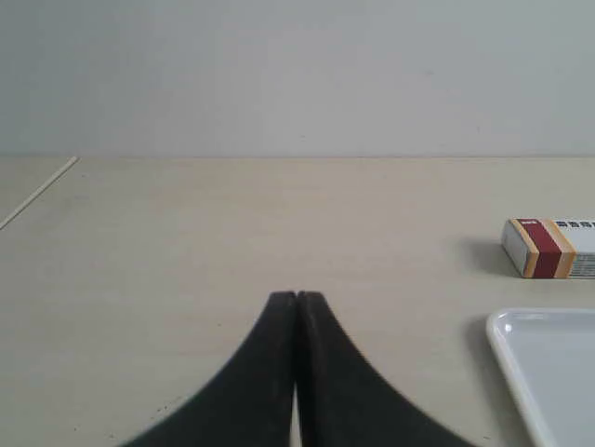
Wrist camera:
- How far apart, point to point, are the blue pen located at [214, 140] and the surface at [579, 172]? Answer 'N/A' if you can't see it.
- N/A
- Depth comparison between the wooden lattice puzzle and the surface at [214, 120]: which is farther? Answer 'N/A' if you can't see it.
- N/A
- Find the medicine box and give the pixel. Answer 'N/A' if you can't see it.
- [550, 248]
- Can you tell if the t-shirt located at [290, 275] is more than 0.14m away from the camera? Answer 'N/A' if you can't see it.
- N/A
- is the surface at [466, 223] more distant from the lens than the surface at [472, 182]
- No.
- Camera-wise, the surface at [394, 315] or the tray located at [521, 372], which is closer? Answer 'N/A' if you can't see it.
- The tray located at [521, 372].
